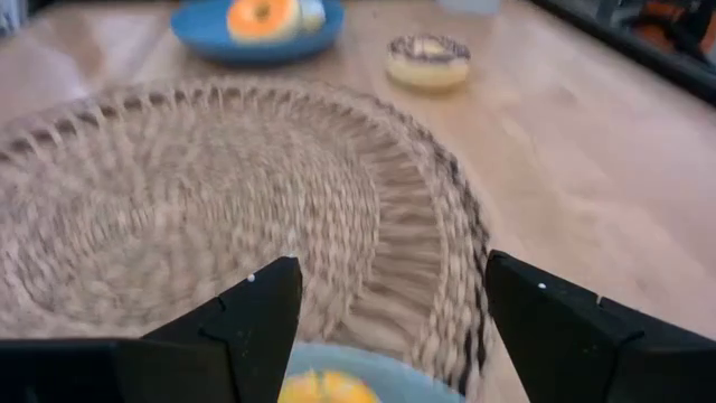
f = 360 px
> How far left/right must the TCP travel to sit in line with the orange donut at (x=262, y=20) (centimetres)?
11.2 to the left
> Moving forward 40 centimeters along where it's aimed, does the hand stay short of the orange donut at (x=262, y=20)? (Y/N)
N
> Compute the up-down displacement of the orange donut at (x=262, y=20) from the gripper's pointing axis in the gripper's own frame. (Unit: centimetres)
10.2 up
